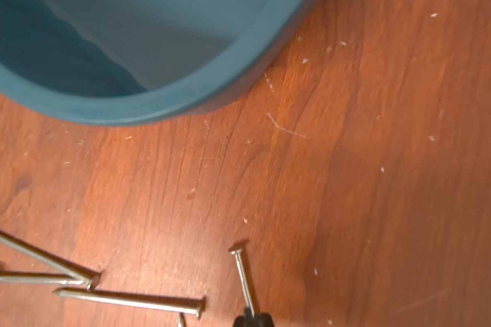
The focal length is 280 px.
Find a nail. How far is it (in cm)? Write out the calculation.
Position in the image: (178, 305)
Endpoints: (70, 298), (203, 308)
Size in pixels = √((203 - 70)² + (308 - 298)²) = 133 px
Real size ≈ 6.5 cm
Depth = focal length · real size / size in pixels = 280 · 6.5 / 133 = 13.7 cm
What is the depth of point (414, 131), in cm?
12.0
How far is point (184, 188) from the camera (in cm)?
12.8
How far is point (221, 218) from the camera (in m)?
0.128
